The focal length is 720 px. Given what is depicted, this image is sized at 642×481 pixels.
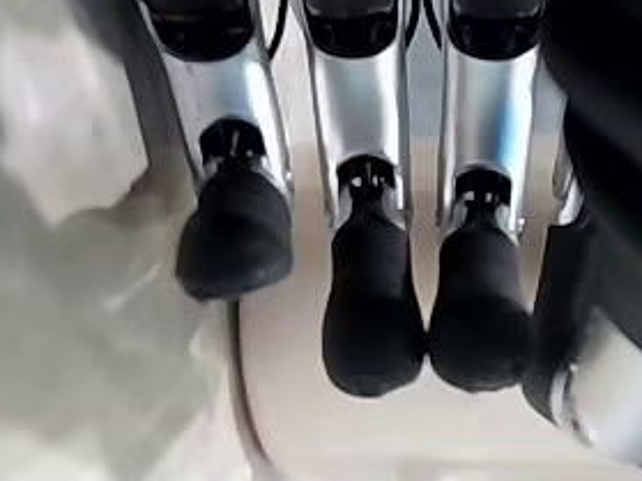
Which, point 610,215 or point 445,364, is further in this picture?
point 445,364

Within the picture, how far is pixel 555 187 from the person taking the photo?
0.15 metres

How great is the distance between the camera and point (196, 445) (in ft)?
0.49

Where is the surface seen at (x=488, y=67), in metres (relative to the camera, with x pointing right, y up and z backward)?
(0.028, 0.029, -0.120)

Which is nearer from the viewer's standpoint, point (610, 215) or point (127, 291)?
point (610, 215)

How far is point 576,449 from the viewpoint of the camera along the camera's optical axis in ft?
0.54

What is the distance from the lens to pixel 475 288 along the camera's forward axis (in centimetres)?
12.8

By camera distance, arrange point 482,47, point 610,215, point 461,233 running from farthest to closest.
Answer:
point 461,233 → point 482,47 → point 610,215

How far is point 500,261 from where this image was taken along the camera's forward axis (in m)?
0.14

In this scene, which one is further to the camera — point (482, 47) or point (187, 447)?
point (187, 447)

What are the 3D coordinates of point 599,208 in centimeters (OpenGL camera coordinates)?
(3.1, 0.4, -7.8)

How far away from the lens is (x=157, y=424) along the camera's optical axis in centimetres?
13.3

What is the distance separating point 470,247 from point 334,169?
0.04 metres

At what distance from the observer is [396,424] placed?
0.18 meters

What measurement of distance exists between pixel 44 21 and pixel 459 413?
0.396 ft

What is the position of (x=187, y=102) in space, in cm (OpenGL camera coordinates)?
(-2.2, 2.3, -12.9)

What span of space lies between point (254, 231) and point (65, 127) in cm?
3.2

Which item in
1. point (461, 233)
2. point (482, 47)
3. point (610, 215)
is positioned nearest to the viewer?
point (610, 215)

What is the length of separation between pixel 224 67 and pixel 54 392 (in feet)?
0.19

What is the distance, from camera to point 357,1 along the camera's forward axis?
0.386 ft

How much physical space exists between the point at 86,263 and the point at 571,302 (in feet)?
0.24

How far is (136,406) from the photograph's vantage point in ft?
0.41

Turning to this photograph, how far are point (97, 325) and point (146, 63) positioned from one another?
0.04 meters
